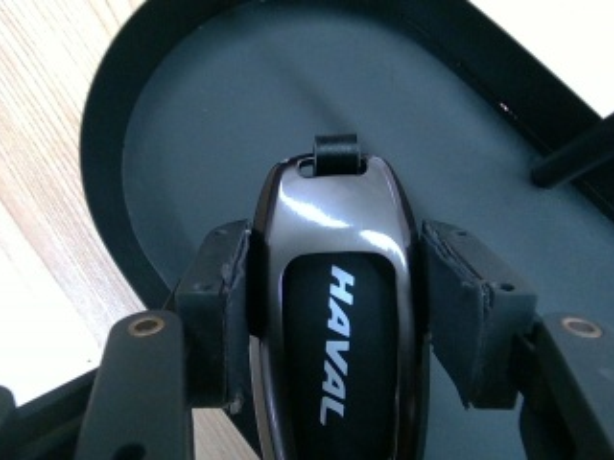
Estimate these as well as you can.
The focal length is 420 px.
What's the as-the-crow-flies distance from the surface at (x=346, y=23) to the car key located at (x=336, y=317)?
They're about 14.3 centimeters apart.

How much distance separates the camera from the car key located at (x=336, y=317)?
Close to 8.8 centimeters.

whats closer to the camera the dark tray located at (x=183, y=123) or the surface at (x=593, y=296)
I'd say the surface at (x=593, y=296).

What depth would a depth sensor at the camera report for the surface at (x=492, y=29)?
15.1 centimeters.

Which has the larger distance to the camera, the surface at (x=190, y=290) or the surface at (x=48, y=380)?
The surface at (x=48, y=380) is deeper.

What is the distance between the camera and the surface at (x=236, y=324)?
Around 8.0 centimeters.

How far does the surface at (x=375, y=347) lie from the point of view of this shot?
8.7 centimeters.

